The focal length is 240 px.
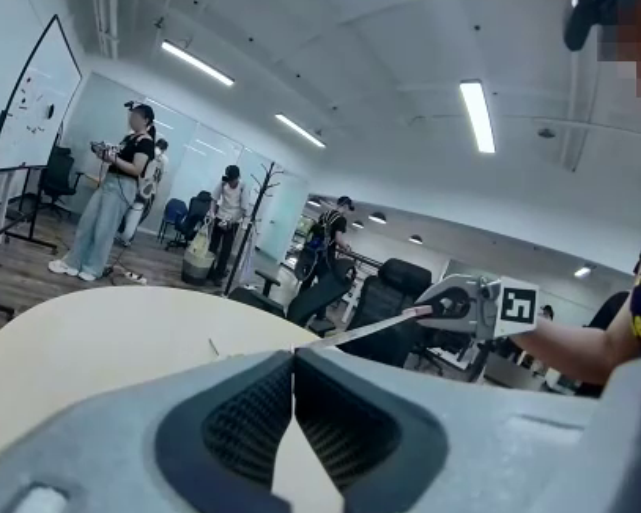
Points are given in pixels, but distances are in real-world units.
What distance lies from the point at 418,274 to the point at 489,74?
2795mm

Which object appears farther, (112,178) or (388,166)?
(388,166)

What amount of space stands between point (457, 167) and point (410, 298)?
3.535 metres

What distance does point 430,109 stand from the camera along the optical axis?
331.2 cm

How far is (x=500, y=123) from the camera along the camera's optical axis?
2817 millimetres

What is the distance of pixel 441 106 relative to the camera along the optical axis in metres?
3.114

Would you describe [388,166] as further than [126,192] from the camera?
Yes

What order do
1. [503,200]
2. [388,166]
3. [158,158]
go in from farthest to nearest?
1. [388,166]
2. [503,200]
3. [158,158]

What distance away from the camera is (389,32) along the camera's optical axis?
212.1cm

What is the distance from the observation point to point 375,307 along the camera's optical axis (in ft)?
5.011

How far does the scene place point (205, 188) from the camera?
13.899 ft

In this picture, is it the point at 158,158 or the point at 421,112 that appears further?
the point at 421,112

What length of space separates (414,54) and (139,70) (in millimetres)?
4352

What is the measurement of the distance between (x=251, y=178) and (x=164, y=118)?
83.62 inches

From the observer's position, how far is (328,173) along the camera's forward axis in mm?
5590

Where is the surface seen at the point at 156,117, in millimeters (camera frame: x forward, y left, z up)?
(3162, 2846, 2429)

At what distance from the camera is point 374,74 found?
3015 mm

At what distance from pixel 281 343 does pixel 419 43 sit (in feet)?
11.224

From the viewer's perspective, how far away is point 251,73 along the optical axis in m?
3.519

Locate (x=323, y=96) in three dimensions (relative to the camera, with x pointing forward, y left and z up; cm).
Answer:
(403.7, -12.1, 309.8)

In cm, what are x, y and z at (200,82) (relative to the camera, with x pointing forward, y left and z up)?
(339.9, 218.0, 324.1)

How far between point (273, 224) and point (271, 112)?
2.667m

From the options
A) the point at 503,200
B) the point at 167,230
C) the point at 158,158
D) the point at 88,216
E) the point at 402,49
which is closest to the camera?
the point at 88,216
